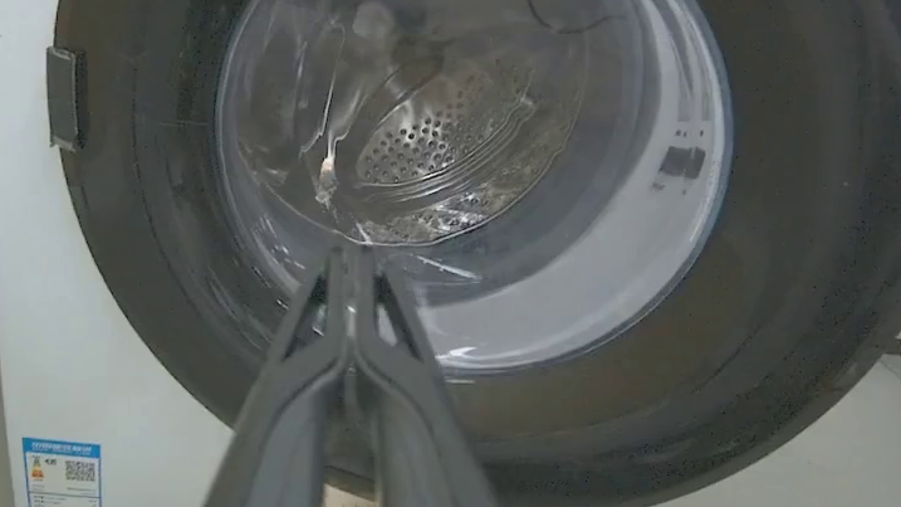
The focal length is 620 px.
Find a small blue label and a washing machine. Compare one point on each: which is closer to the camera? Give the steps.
Small blue label: at (59, 461), depth ≈ 57.2 cm
Washing machine: at (539, 39), depth ≈ 45.6 cm
Compare the depths: 45.6 < 57.2
Closer to the camera: washing machine
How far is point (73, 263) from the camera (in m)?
0.474
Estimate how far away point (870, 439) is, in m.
1.021
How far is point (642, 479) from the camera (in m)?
0.377
